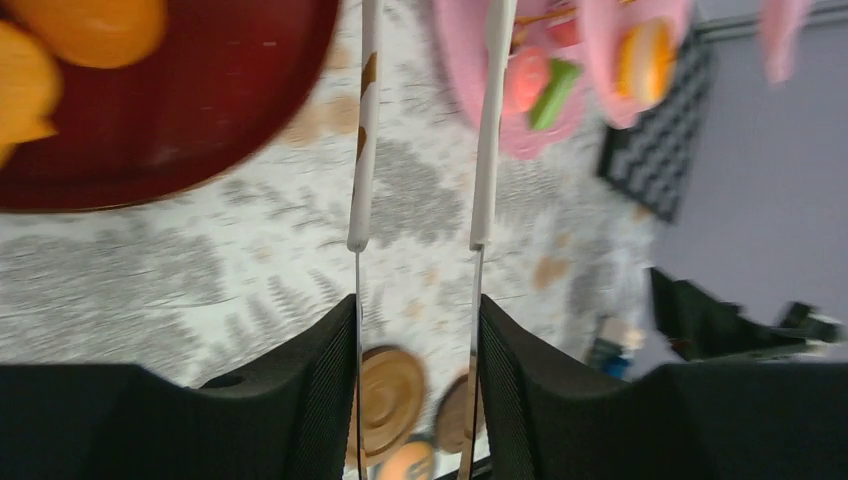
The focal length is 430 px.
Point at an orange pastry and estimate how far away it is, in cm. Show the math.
Pixel: (30, 80)
Edges: (30, 36), (30, 140)
Apparent size = 140 - 36 = 104 px
Physical size: about 4.4 cm
Distance from the camera = focal length * physical size / apparent size = 430 * 4.4 / 104 = 18.2 cm
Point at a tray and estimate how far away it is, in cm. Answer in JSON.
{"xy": [160, 120], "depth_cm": 23.5}
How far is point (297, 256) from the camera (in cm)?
31.0
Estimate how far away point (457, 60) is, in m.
0.364
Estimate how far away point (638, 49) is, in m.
0.342
